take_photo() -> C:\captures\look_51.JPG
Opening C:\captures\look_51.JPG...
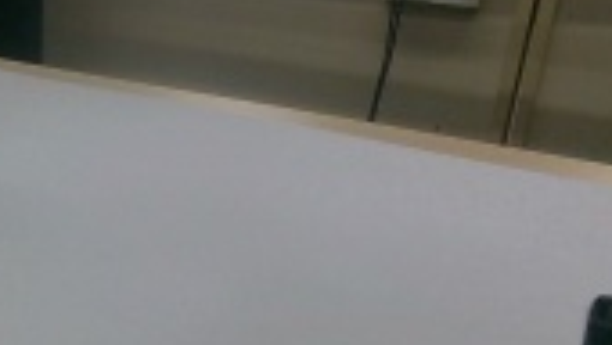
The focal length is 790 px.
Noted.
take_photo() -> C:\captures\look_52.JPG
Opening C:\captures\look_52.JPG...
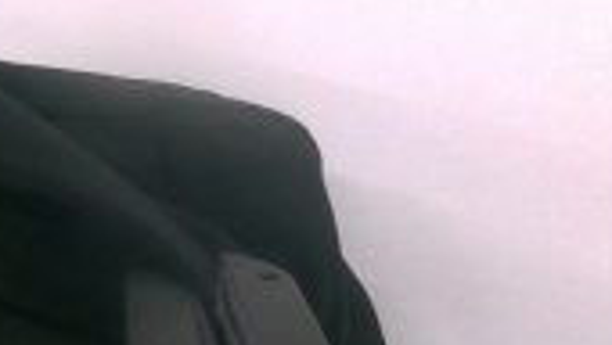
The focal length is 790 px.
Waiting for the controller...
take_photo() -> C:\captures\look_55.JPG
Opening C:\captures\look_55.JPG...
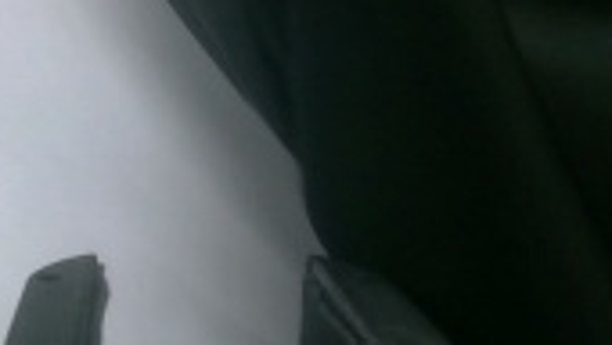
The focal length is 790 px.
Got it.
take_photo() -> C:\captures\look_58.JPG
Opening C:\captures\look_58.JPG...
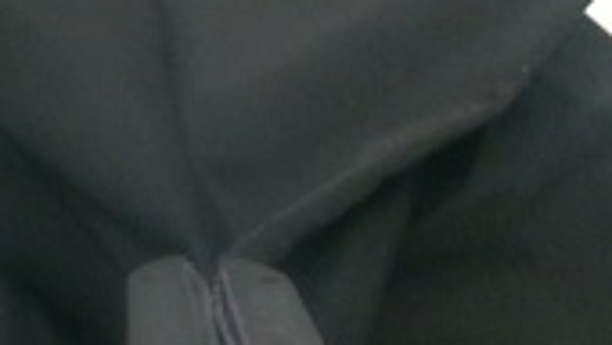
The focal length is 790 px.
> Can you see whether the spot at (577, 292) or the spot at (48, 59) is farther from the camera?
the spot at (577, 292)
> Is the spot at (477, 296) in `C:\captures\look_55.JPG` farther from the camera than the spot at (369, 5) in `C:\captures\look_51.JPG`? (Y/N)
N
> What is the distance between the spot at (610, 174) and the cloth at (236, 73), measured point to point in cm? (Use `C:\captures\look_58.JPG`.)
about 9.3cm
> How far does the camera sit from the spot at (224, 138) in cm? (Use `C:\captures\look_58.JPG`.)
about 17.3cm
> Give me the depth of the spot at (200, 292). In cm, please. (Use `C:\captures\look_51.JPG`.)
about 30.0cm
